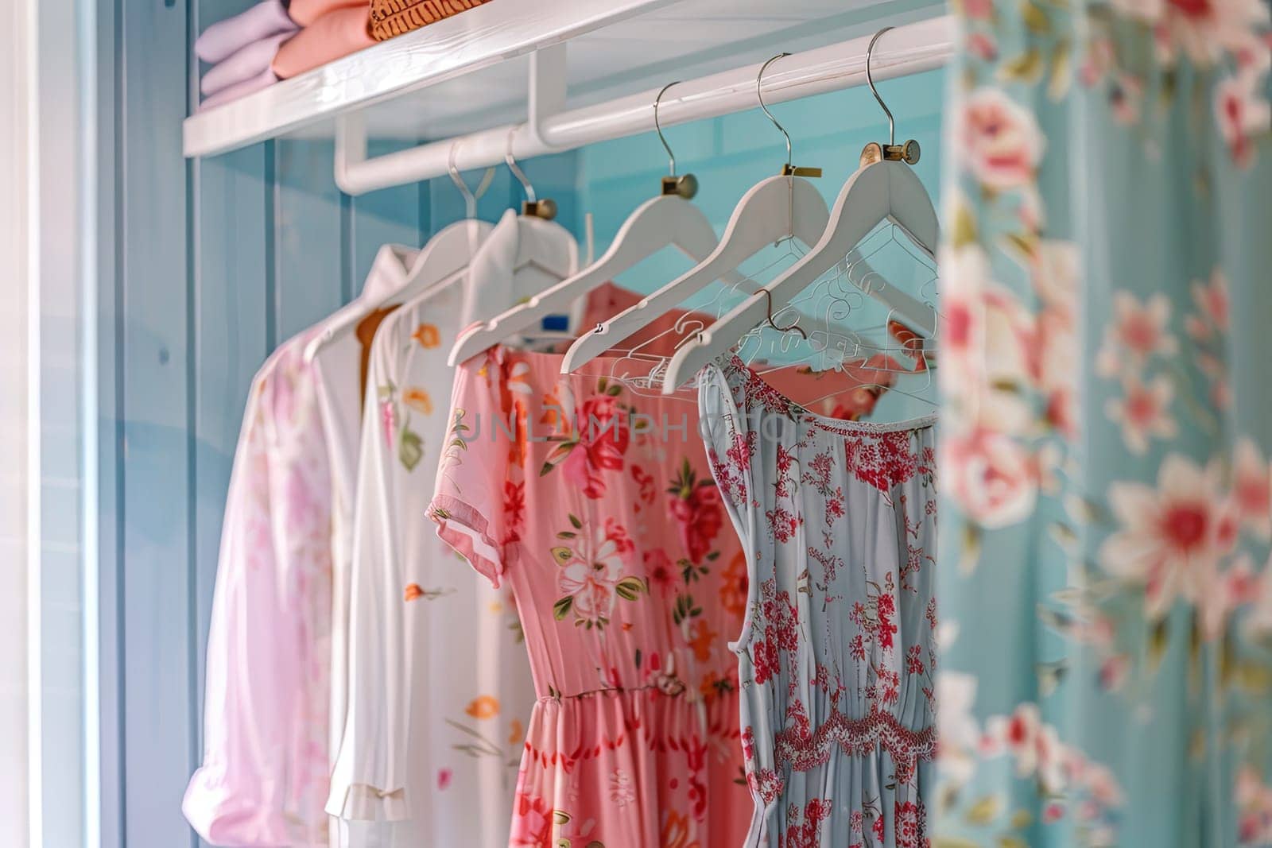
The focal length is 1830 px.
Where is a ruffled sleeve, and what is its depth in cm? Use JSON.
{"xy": [377, 613], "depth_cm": 189.4}
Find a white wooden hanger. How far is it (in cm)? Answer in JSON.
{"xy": [836, 242], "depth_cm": 161.1}
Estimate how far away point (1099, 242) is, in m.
1.091
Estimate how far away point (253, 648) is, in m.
2.013
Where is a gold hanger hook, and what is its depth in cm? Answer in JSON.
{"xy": [892, 145], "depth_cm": 166.2}
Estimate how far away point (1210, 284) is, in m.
1.119
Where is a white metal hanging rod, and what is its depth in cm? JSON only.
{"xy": [636, 107], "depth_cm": 176.3}
